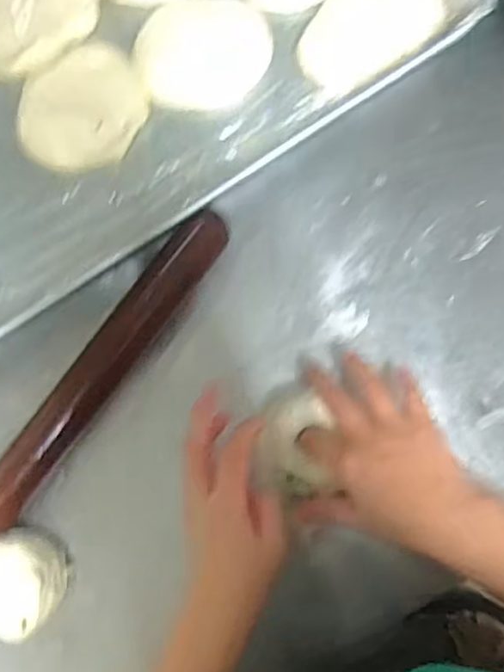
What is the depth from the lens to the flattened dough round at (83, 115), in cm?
51.8
